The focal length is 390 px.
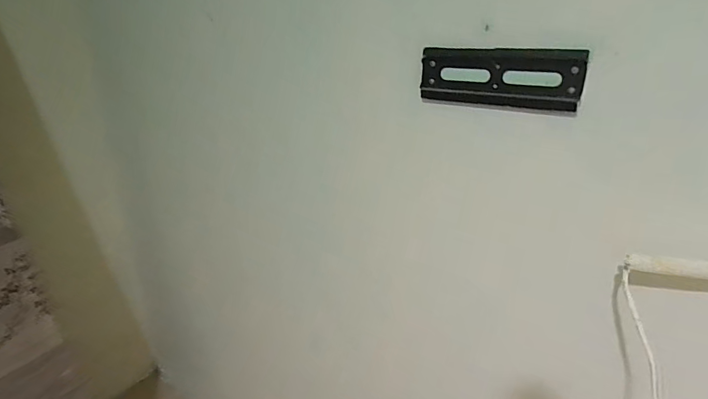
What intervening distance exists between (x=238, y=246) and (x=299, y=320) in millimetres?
517

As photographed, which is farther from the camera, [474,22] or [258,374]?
[258,374]

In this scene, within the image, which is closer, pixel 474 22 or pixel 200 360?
pixel 474 22

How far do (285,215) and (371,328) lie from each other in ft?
2.624

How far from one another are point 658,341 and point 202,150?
65.27 inches

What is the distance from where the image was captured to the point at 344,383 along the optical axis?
166.5 cm

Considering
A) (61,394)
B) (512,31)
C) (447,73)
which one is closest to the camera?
(512,31)

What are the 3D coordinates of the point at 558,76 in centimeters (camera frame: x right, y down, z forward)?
(30.9, -18.6, 58.6)

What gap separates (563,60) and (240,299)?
75.79 inches

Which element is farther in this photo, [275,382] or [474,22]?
[275,382]

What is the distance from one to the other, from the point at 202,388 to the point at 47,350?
2.669 feet

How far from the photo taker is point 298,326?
81.77 inches

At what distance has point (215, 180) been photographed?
181.3 cm

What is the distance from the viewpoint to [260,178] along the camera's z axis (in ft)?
6.458

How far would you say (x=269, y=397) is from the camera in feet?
5.935

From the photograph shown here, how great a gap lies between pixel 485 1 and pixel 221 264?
1.855 metres

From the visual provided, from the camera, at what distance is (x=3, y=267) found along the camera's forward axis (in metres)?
1.265

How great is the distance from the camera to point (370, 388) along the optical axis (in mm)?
1584

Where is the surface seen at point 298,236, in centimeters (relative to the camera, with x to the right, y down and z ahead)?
(-30.8, 20.6, 214.4)

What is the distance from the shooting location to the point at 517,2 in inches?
23.18

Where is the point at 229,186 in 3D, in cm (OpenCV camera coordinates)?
(-59.6, -6.3, 185.9)

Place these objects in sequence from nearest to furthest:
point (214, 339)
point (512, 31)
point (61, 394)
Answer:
1. point (512, 31)
2. point (61, 394)
3. point (214, 339)

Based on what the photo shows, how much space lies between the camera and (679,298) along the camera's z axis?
3.184 ft
